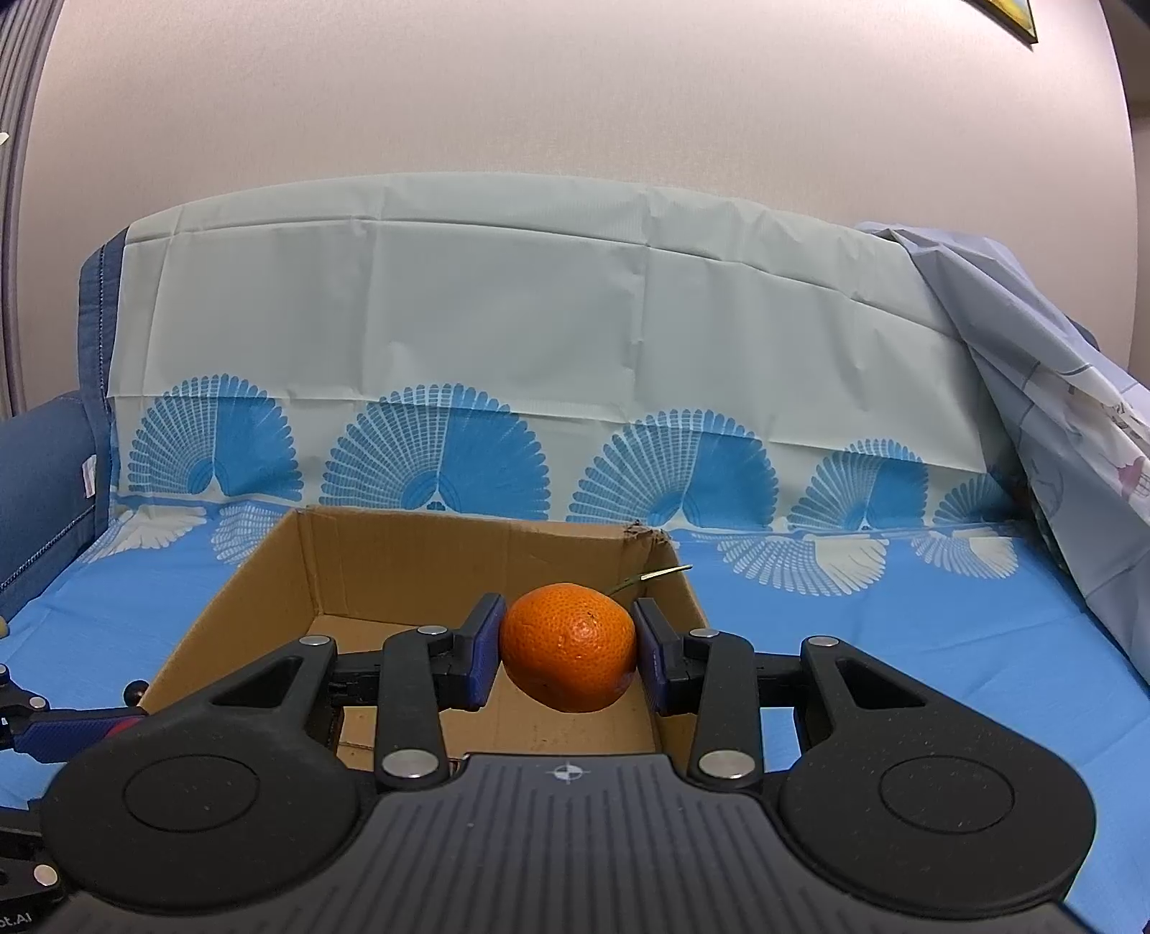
For this image, determine the depth of the mandarin. [cm] A rough figure will do. Leave out the unit.
11
The mandarin: how wide? [cm] A rough figure will do. Leave out the unit.
3
